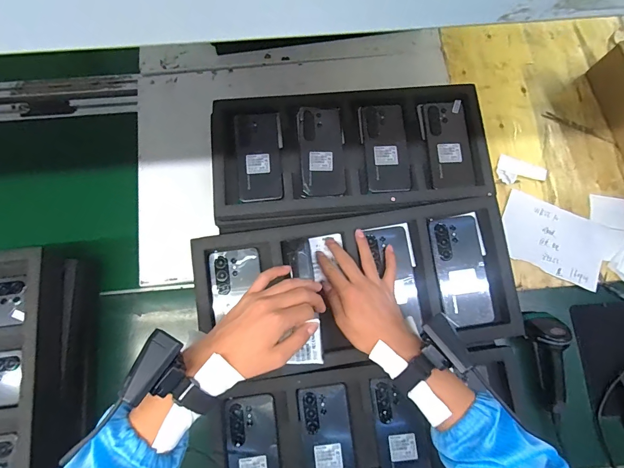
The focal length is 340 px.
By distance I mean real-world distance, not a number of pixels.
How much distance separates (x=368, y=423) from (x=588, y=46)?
99.8cm

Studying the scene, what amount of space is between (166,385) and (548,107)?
3.027 ft

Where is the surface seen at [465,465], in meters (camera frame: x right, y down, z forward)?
(0.162, 0.246, 0.361)

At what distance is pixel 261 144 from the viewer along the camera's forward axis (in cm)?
60.9

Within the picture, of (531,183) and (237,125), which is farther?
(531,183)

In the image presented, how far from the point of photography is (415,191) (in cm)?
59.0

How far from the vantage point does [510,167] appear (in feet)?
2.426

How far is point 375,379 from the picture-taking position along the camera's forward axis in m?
0.540

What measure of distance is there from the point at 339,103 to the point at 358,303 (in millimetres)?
373

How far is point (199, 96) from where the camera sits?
748 millimetres

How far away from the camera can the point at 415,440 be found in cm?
52.7

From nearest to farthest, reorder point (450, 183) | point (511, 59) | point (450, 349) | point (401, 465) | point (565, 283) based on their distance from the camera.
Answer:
point (450, 349) → point (401, 465) → point (450, 183) → point (565, 283) → point (511, 59)

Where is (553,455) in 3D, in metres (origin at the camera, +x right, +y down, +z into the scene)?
(0.252, 0.231, 0.355)

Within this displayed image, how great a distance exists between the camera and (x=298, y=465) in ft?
1.690

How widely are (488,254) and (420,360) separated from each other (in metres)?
0.237

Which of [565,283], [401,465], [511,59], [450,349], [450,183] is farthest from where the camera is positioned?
[511,59]

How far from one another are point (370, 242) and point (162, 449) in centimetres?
37.2

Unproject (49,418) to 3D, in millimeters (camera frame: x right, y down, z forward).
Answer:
(-401, 281, 521)

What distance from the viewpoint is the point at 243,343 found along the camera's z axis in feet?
1.242

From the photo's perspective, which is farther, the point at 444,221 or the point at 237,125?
the point at 237,125

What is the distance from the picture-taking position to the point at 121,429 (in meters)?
0.335

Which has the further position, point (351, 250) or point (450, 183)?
point (450, 183)

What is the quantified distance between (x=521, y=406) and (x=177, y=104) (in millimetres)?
931
